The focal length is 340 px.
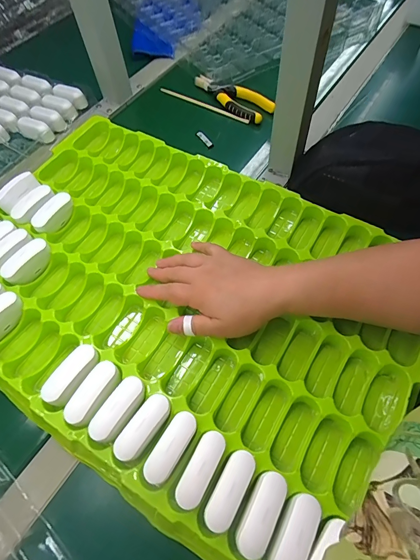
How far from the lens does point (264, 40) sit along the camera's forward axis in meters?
0.651

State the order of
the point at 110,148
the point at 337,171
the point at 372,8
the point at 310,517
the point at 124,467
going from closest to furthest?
the point at 310,517 < the point at 124,467 < the point at 337,171 < the point at 110,148 < the point at 372,8

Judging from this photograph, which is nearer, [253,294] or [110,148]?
[253,294]

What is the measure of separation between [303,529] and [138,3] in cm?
94.7

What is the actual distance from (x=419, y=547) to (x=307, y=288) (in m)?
0.200

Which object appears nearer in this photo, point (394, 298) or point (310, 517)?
point (310, 517)

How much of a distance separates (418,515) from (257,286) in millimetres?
209

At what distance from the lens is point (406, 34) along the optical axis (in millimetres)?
654

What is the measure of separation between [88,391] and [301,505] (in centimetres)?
21.7

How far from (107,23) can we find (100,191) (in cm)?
24.9

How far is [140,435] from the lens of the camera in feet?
1.023

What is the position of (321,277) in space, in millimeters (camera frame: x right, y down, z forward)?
(108, -3, 328)

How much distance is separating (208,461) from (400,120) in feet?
2.440

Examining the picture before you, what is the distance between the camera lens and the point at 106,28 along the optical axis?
20.13 inches

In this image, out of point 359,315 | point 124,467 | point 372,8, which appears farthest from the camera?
point 372,8

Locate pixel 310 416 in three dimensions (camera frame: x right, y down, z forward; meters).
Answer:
(0.103, 0.139, 0.346)

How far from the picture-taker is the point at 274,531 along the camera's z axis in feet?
0.933

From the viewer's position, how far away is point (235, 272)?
1.192 feet

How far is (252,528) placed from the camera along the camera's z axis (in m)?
0.276

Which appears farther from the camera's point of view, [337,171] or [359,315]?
[337,171]

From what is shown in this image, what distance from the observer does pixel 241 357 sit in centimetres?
35.7

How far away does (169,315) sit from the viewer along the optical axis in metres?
0.385

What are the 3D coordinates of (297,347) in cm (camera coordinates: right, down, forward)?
(10.1, 7.8, 39.0)
